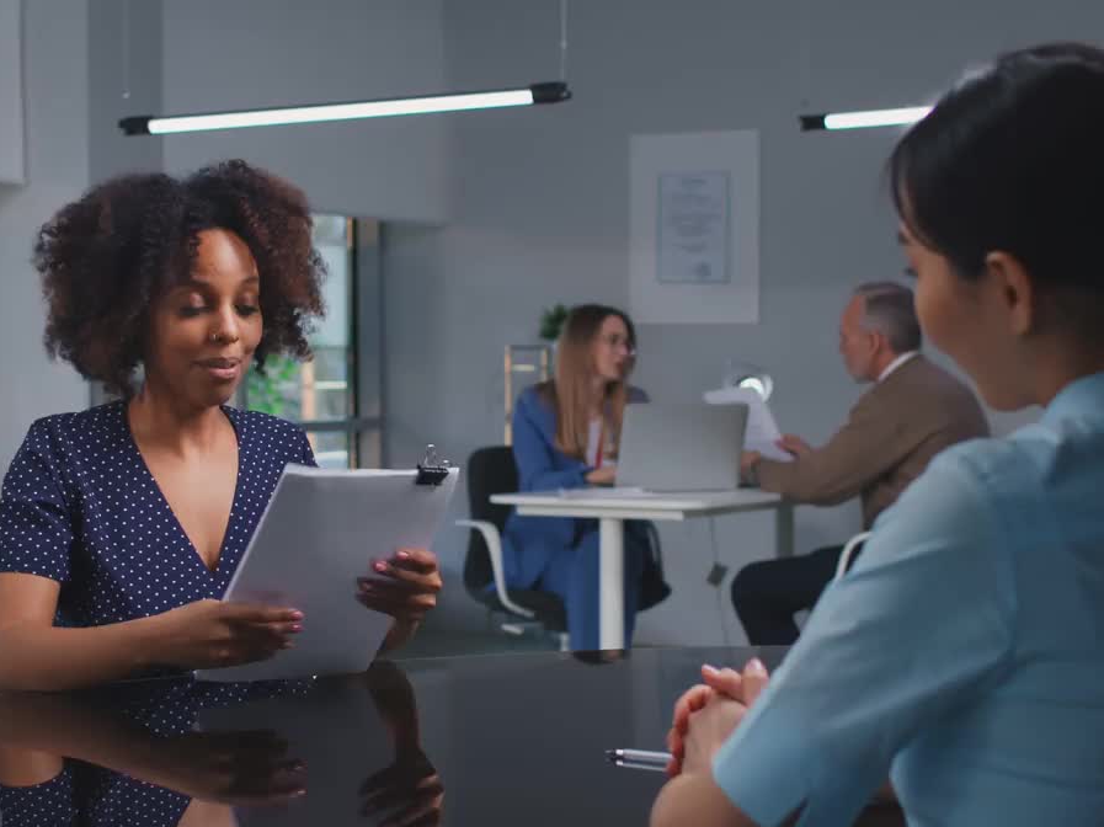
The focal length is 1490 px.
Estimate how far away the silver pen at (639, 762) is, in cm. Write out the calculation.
Edges: (606, 756), (671, 762)
Actual size across the line of sight ≈ 6.5 cm
Size in pixels = √((671 − 606)² + (762 − 756)²) = 65 px
Depth = focal length × actual size / size in pixels = 1490 × 6.5 / 65 = 149.0 cm
